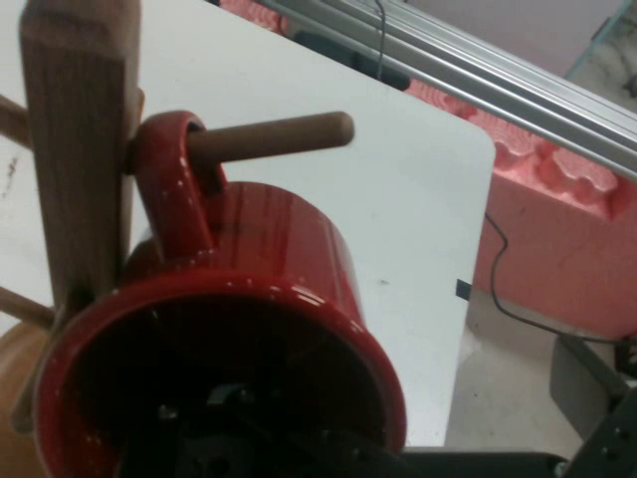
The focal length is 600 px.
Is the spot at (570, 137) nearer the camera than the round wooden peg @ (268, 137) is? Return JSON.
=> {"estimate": false}
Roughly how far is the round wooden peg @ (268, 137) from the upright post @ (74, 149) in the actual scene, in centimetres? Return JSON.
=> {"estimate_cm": 4.8}
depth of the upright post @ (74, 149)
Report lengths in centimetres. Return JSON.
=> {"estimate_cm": 15.1}
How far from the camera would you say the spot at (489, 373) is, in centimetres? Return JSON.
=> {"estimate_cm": 109.7}
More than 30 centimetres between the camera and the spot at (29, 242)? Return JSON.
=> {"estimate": true}
